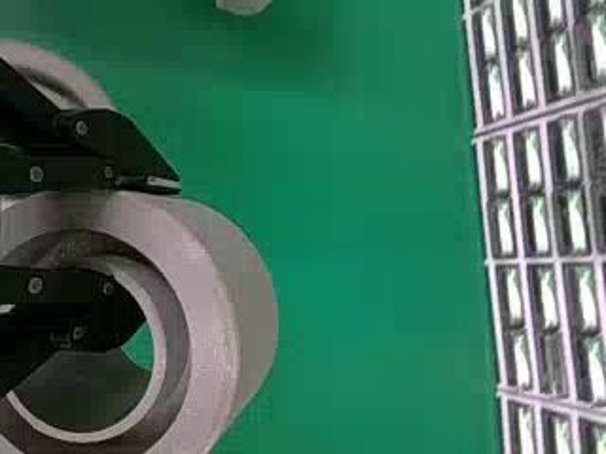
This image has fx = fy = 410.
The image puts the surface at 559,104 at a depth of 43.1 cm.
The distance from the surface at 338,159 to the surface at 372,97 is 9.0 cm.
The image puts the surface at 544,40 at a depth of 44.2 cm.
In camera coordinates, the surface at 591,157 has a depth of 39.9 cm.
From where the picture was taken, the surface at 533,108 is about 45.8 cm away.
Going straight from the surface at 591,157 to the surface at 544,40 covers 15.0 cm.
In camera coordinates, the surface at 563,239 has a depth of 42.7 cm.
